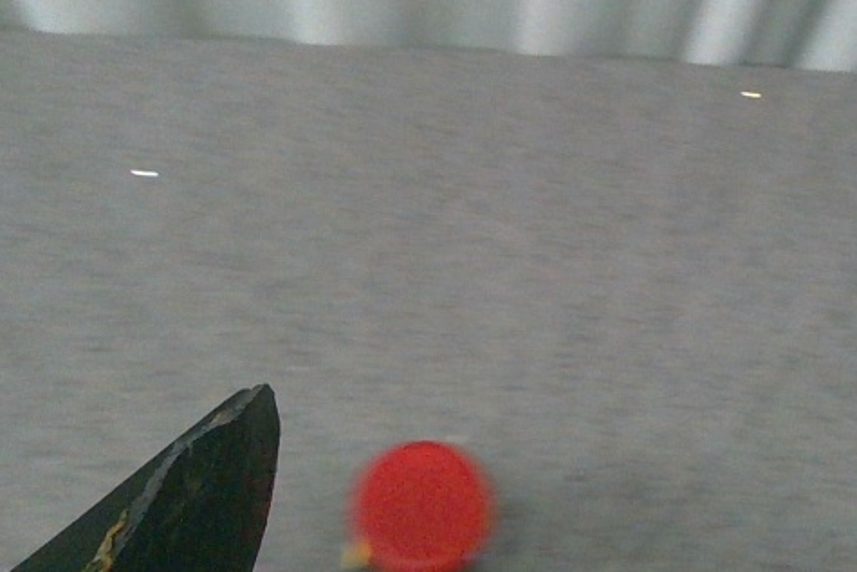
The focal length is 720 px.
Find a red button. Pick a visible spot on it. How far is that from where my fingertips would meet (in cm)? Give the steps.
Where the fingertips would meet: at (560, 402), depth ≈ 10.2 cm
Red button: at (423, 506), depth ≈ 19.4 cm
Ahead = object depth - fingertip depth = 19.4 - 10.2 = 9.2 cm
Right of the fingertips ≈ -2.9 cm
Down from the fingertips ≈ 4.7 cm
Total distance = √(ahead² + right² + down²) = √(9.2² + (-2.9)² + 4.7²) = 10.7 cm
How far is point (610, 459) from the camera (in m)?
0.289
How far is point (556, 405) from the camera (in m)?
0.302
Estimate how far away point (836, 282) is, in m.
0.363
